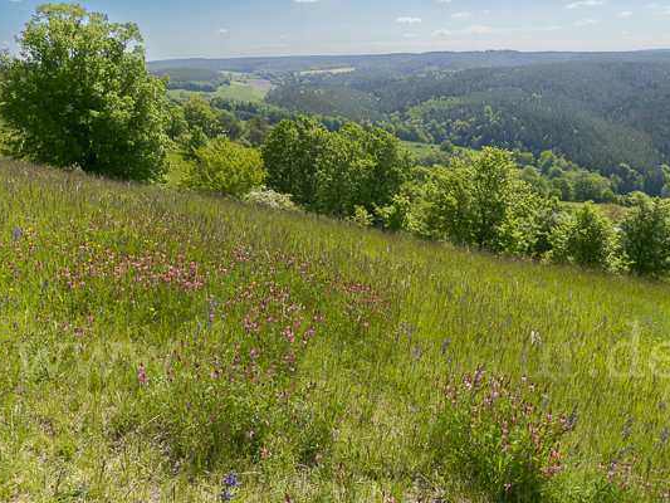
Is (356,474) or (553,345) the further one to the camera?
(553,345)

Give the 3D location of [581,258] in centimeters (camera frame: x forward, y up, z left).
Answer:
(2961, -54, -1942)

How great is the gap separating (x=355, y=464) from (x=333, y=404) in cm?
46

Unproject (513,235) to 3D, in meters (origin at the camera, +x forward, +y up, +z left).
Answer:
(25.60, 1.07, -12.11)

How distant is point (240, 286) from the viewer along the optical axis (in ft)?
13.0

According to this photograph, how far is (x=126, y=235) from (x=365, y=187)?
124 ft

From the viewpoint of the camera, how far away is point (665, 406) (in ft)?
11.6

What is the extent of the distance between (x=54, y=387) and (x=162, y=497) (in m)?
1.22

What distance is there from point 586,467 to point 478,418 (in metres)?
0.86

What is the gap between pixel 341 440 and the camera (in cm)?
254

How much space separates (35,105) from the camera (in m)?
19.7

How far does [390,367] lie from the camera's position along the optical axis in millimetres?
3477

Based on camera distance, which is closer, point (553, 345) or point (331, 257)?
point (553, 345)

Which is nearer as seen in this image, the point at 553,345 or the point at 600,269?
the point at 553,345

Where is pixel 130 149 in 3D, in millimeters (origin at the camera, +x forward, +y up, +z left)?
(22618, 5957, 11881)

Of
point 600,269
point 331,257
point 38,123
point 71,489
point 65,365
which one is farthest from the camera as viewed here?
point 38,123

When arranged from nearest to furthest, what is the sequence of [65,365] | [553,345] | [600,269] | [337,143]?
[65,365] → [553,345] → [600,269] → [337,143]

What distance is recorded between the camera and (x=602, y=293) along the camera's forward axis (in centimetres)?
772

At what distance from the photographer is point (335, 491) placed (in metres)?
2.20

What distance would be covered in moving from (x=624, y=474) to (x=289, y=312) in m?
2.84

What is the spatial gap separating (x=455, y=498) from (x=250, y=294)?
247 cm

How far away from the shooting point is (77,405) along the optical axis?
258 cm

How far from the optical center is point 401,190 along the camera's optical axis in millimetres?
42147
